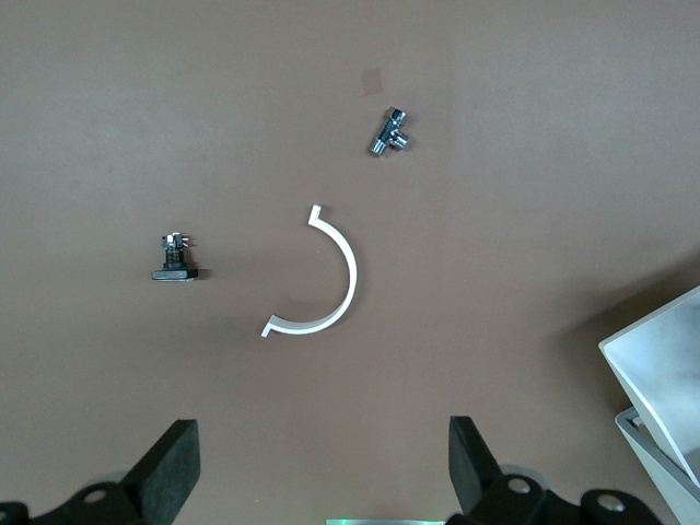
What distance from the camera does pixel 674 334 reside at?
492 mm

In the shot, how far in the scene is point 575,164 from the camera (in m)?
0.529

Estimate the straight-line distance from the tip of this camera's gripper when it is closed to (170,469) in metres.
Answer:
0.059

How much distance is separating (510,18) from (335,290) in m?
0.399

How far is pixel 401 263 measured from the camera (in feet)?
1.872

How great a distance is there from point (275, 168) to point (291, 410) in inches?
13.79

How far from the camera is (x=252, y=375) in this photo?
62.1 cm

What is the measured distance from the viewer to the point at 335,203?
1.835 ft

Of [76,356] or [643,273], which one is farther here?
[76,356]

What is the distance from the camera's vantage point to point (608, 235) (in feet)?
1.791

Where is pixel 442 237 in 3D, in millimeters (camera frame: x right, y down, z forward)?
(117, -39, 560)

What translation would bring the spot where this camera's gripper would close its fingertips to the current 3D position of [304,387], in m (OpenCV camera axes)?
(-0.061, 0.114, 0.455)

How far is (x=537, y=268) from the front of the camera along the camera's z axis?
56.1 centimetres

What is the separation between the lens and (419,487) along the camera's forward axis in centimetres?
64.4

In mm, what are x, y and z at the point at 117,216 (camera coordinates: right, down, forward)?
(-326, -71, 581)

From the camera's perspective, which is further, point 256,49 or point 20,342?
point 20,342

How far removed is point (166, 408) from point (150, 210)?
300mm

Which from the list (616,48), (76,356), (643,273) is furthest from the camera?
(76,356)

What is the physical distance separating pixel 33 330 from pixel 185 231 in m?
0.291

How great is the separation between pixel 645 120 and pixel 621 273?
0.193 metres

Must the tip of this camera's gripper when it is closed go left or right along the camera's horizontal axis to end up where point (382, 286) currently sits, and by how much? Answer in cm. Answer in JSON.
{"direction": "right", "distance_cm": 5.0}

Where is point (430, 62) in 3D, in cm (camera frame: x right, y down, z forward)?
(9.4, -24.9, 51.4)

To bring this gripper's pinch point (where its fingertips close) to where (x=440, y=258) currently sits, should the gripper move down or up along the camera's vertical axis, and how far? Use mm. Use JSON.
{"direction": "up", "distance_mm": 74}

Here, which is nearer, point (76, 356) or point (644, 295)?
point (644, 295)

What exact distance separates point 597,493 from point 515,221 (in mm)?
486

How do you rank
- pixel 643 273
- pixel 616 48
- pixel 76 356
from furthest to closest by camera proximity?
1. pixel 76 356
2. pixel 643 273
3. pixel 616 48

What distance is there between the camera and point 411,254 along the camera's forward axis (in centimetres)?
56.7
